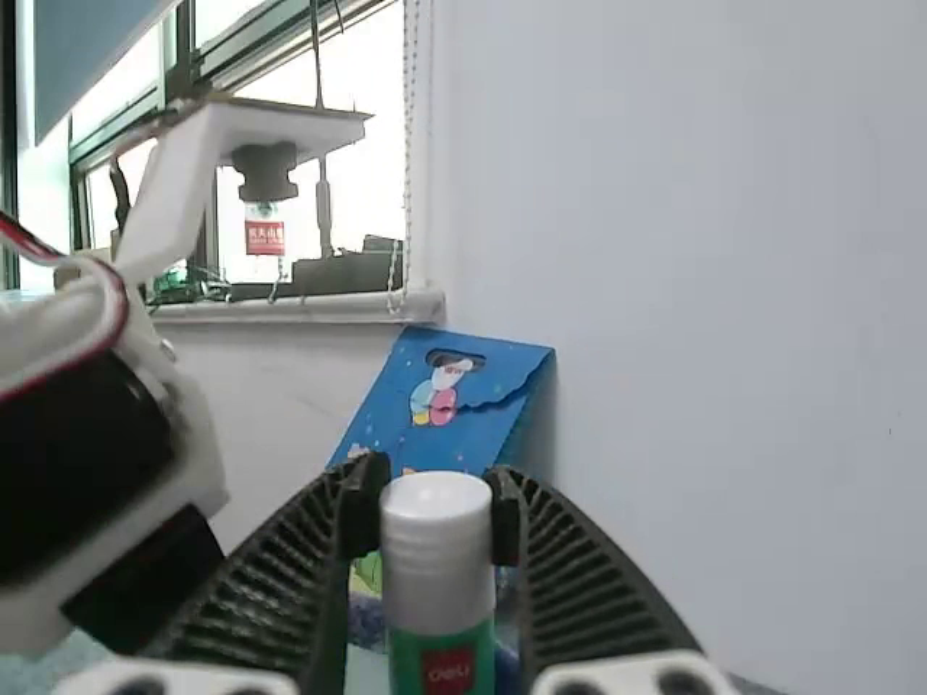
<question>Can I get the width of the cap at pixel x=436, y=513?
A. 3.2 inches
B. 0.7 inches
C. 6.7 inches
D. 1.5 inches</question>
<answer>B. 0.7 inches</answer>
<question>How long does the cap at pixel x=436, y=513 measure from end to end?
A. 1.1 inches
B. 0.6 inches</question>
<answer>A. 1.1 inches</answer>
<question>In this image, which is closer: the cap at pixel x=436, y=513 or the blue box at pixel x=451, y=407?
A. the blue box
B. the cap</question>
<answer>B. the cap</answer>
